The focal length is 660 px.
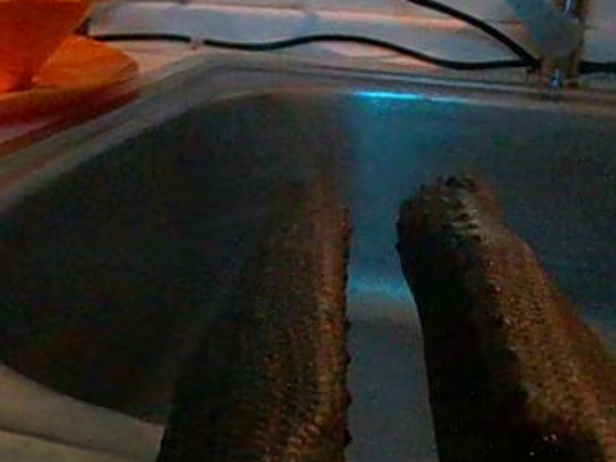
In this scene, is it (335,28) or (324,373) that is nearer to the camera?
(324,373)

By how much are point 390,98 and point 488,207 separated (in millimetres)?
321

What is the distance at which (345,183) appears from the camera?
0.41 meters

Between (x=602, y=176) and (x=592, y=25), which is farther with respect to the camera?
(x=592, y=25)

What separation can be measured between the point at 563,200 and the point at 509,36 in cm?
15.1

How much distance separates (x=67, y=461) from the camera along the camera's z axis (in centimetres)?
12.7

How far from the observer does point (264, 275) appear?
0.08m

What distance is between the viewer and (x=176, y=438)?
66mm

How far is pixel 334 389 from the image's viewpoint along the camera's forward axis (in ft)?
0.21

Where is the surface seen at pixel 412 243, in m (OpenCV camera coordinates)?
(0.015, 0.002, 0.093)

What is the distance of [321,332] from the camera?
0.224ft

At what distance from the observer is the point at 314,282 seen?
2.92 inches

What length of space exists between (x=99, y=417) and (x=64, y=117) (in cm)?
23.8

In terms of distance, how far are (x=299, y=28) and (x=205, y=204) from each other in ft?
0.64

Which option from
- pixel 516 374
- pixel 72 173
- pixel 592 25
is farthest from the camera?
pixel 592 25

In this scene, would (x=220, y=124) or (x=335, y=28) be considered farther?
(x=335, y=28)

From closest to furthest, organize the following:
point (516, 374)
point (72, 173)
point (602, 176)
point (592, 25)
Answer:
point (516, 374), point (72, 173), point (602, 176), point (592, 25)

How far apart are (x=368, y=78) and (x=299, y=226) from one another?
0.35m

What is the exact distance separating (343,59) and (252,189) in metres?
0.14

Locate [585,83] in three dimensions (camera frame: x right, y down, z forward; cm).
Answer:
(18.5, -9.8, 41.8)

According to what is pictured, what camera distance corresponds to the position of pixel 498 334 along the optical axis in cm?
6.7

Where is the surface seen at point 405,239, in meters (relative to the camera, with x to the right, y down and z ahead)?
(0.014, 0.001, 0.095)

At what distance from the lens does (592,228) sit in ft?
1.27
